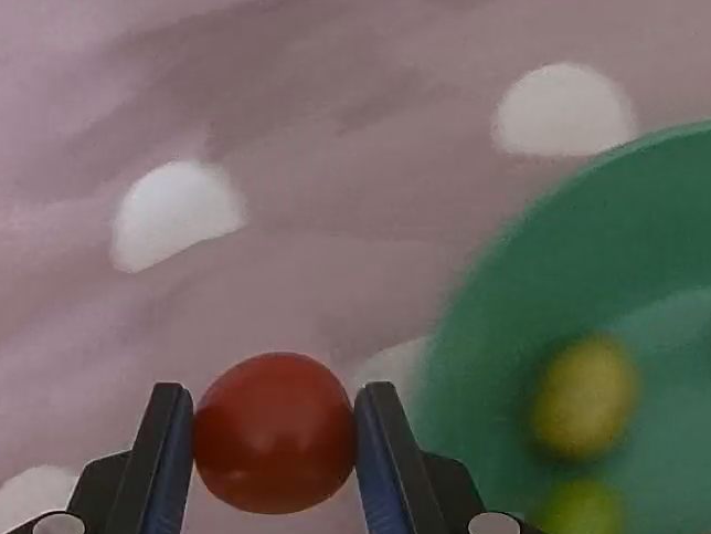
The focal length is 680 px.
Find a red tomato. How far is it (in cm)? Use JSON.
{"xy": [274, 433], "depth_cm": 11.3}
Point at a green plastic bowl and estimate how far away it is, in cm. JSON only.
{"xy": [685, 229], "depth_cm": 20.2}
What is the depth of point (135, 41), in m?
0.310
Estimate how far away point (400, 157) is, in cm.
33.4
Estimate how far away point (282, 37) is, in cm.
31.9
